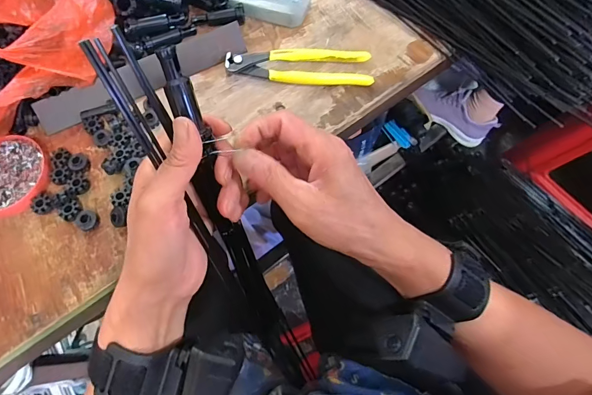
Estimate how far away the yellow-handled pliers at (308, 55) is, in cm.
42.4
